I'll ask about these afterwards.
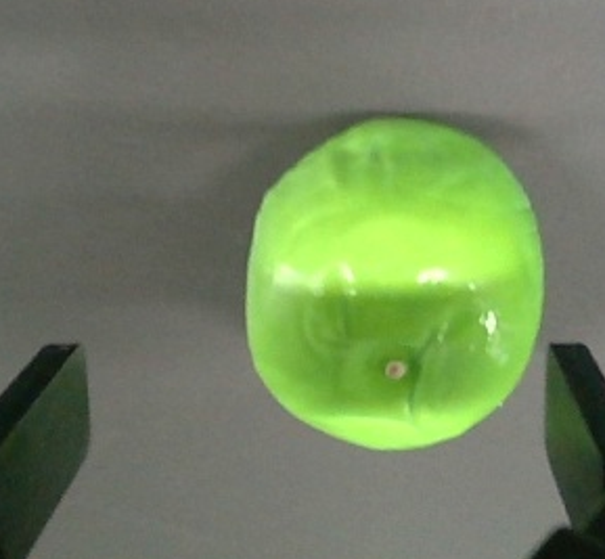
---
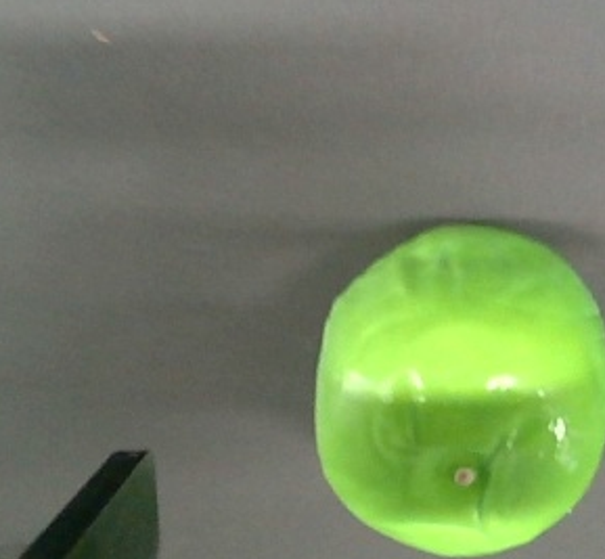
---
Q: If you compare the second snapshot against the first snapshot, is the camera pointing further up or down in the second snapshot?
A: up
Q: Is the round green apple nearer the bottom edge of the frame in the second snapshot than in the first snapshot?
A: yes
